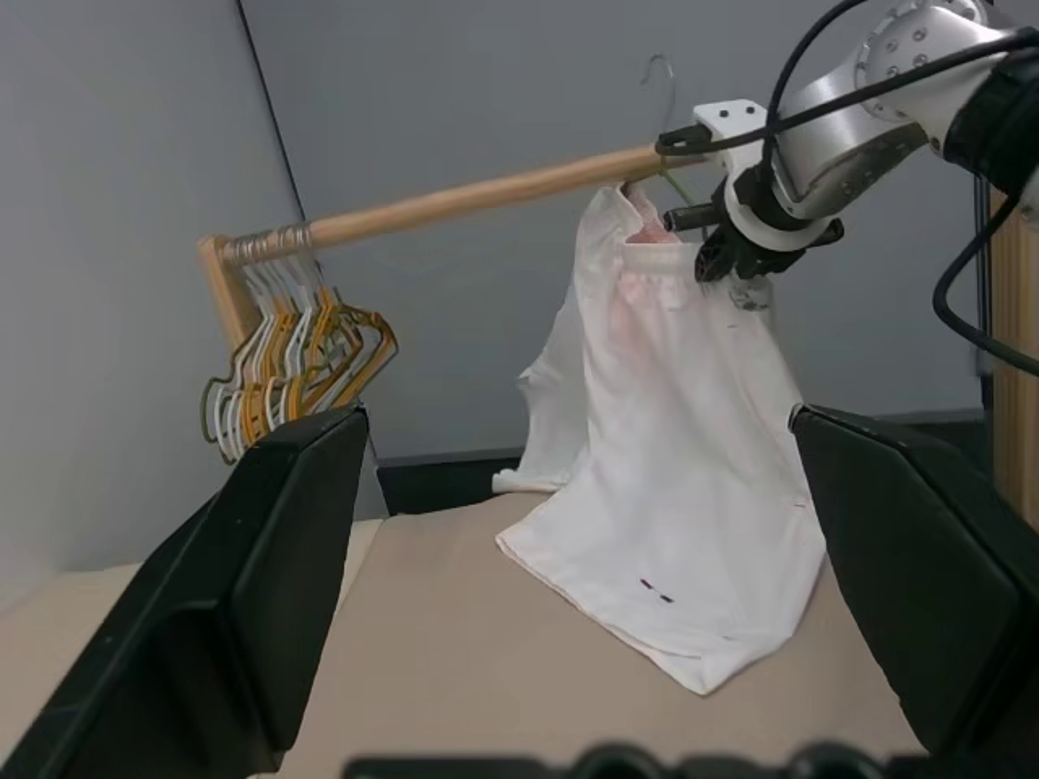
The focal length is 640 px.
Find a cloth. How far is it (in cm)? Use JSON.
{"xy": [679, 536], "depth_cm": 52.0}
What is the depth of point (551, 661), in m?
0.43
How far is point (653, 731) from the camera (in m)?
0.35
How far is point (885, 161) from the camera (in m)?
0.33
